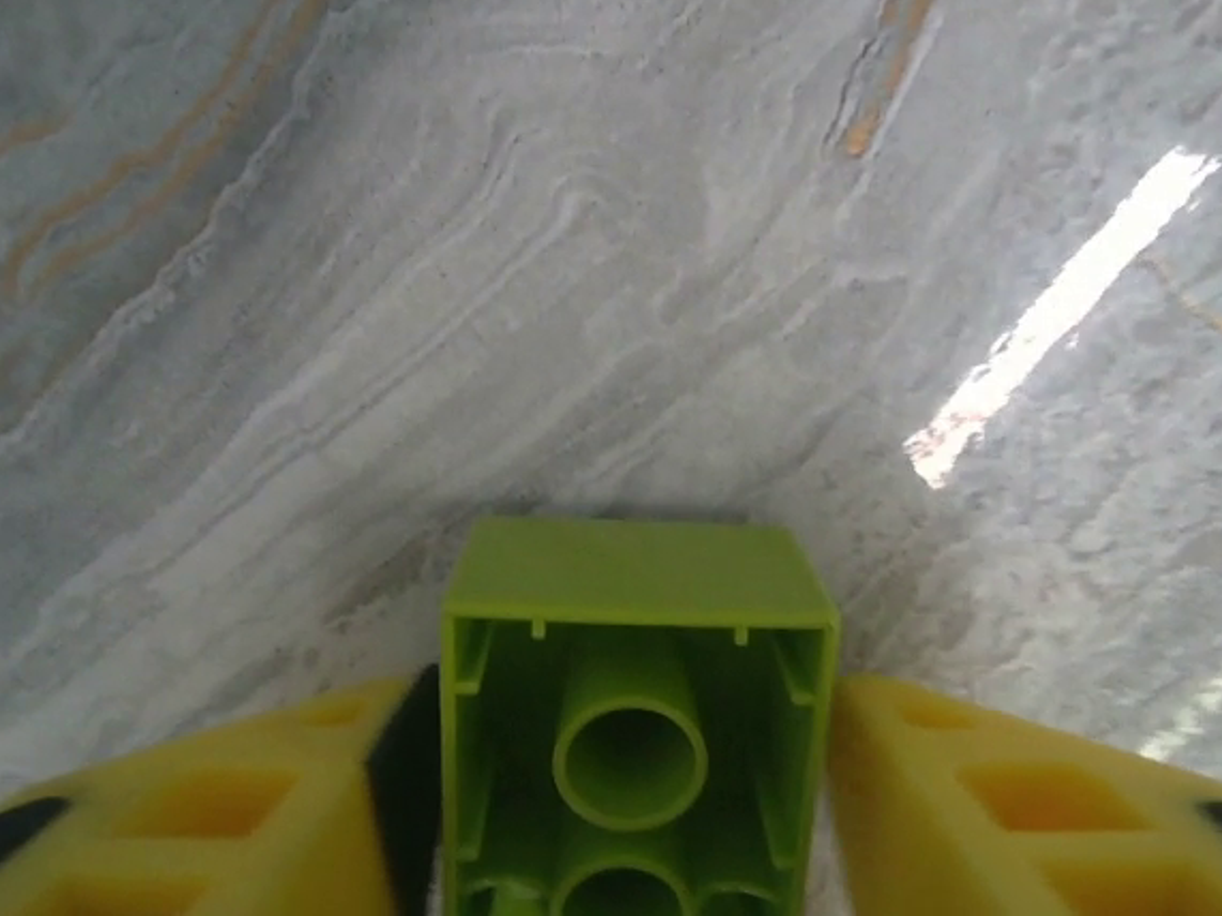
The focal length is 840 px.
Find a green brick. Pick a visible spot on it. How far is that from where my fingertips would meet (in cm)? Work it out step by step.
Where the fingertips would meet: pixel (630, 719), depth ≈ 9.3 cm
Green brick: pixel (638, 668), depth ≈ 7.6 cm
Ahead = object depth - fingertip depth = 7.6 - 9.3 = -1.7 cm
Right of the fingertips ≈ 0.1 cm
Down from the fingertips ≈ -1.1 cm
Distance = √(ahead² + right² + down²) = √((-1.7)² + 0.1² + (-1.1)²) = 2.0 cm
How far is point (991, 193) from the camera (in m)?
0.081
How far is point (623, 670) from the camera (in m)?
0.075
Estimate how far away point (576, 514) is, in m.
0.088
